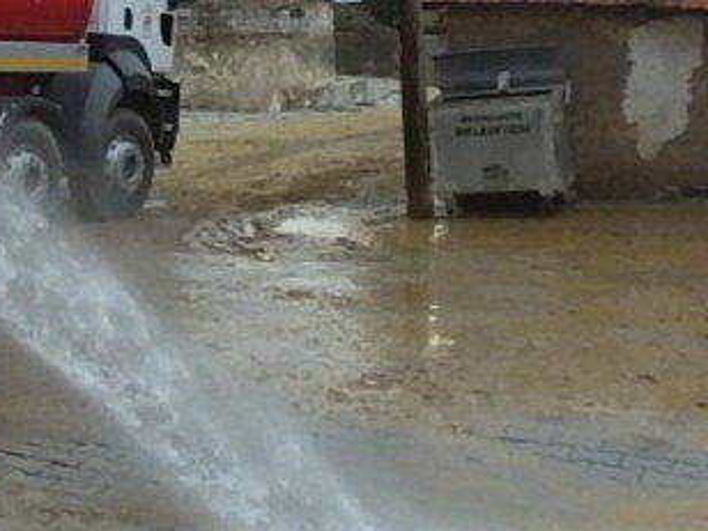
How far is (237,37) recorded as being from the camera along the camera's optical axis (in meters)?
32.4

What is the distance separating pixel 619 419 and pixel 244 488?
2.28 metres

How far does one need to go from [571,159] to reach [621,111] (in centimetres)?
71

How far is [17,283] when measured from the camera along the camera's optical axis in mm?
12216

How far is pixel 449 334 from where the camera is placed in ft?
34.1

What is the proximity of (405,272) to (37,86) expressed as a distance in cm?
363

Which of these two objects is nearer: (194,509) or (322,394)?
(194,509)

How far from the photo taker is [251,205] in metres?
17.4

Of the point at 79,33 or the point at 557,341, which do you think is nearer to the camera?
the point at 557,341

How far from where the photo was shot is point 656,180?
17.5m

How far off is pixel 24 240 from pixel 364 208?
4.49 m

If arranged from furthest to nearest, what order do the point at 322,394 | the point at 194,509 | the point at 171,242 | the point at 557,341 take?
1. the point at 171,242
2. the point at 557,341
3. the point at 322,394
4. the point at 194,509

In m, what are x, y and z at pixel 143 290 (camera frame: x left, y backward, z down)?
(1.43, -11.79, 0.17)

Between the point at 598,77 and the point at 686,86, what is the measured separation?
0.83 metres

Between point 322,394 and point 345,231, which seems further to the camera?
point 345,231

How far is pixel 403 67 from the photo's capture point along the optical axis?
16374 millimetres

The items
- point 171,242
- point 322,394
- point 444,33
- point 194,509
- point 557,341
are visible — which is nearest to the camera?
point 194,509

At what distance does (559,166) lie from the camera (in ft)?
54.5

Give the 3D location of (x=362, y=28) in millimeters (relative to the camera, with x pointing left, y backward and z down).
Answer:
(-187, -44115, -5967)

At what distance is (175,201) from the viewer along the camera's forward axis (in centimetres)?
1748

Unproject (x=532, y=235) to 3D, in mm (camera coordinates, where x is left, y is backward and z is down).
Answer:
(-1523, -15390, -265)

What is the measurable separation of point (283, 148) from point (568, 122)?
7463 mm

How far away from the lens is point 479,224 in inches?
636
